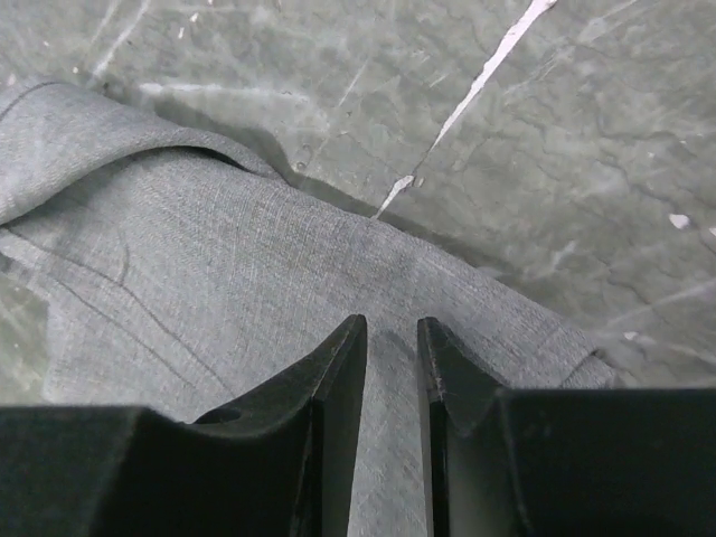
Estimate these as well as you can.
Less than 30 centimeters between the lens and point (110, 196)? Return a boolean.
true
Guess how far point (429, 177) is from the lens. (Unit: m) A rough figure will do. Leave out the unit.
0.16
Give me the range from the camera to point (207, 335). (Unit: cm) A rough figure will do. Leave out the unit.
21
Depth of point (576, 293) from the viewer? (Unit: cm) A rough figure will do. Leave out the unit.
14
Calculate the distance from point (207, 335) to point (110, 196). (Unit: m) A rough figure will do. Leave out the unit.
0.07
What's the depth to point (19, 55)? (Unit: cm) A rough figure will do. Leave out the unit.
25
